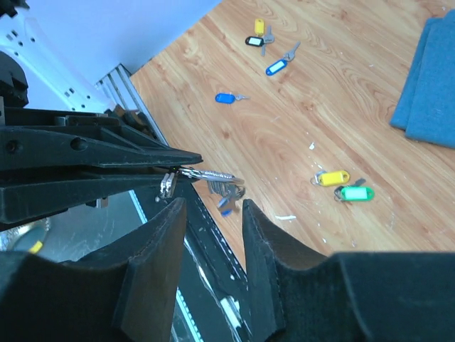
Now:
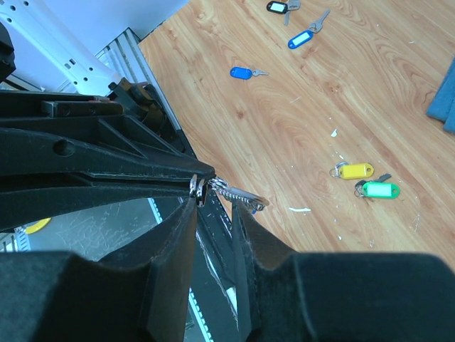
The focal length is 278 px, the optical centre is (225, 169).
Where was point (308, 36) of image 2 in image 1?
[283, 64]
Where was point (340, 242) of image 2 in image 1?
[325, 245]
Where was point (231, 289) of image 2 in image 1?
[225, 300]
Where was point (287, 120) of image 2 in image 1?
[269, 137]
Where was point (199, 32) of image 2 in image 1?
[186, 65]
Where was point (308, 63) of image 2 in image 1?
[284, 87]
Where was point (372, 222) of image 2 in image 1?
[353, 223]
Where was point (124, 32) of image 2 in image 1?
[116, 68]
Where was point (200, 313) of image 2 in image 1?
[195, 327]
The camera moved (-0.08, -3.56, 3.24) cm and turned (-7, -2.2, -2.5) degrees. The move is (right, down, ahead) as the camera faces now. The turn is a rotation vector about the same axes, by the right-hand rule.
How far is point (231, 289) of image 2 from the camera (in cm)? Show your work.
Match in image 1: (225, 300)
Lens distortion: small
Without the rotation = (225, 300) rotated by (7, 2.2, 2.5) degrees = (231, 261)
Disparity in y = 261 - 289 = -28 px
Pixels from centre = 261 - 169 = 92 px
Depth = (focal length × move down - pixels from centre × move ahead) / disparity = (278 × (-3.56) - 92 × 3.24) / (-28) = (-989.68 - 298.08) / (-28) = -1287.76 / (-28) = 46.0 cm
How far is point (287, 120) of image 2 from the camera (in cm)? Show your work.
Match in image 1: (269, 137)
Lens distortion: small
Without the rotation = (269, 137) rotated by (7, 2.2, 2.5) degrees = (283, 104)
Disparity in y = 104 - 120 = -16 px
Pixels from centre = 104 - 169 = -65 px
Depth = (focal length × move down - pixels from centre × move ahead) / disparity = (278 × (-3.56) - (-65) × 3.24) / (-16) = (-989.68 - (-210.6)) / (-16) = -779.08 / (-16) = 48.7 cm
